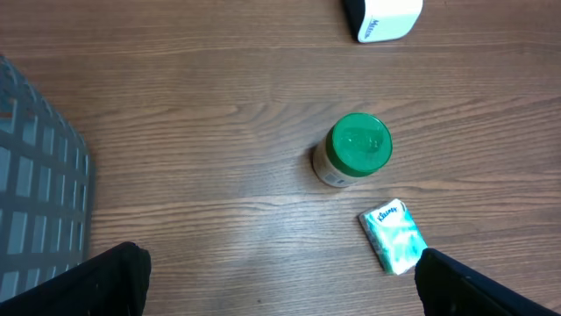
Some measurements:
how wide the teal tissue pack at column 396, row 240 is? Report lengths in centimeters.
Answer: The breadth of the teal tissue pack at column 396, row 240 is about 5.6 centimeters.
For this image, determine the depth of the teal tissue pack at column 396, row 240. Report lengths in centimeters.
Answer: The distance from the camera to the teal tissue pack at column 396, row 240 is 32.4 centimeters.
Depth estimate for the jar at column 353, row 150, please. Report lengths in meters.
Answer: From where the picture was taken, the jar at column 353, row 150 is about 0.287 meters away.
